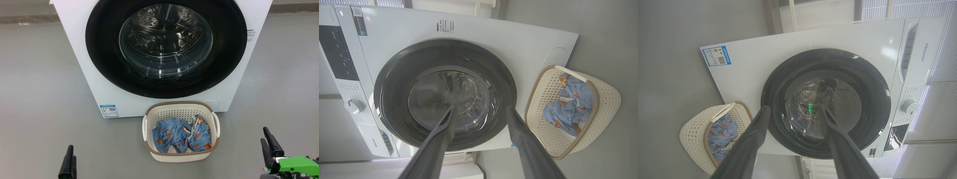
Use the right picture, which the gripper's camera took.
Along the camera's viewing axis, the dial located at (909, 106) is 41.2 cm out.
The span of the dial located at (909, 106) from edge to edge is 5.1 cm.
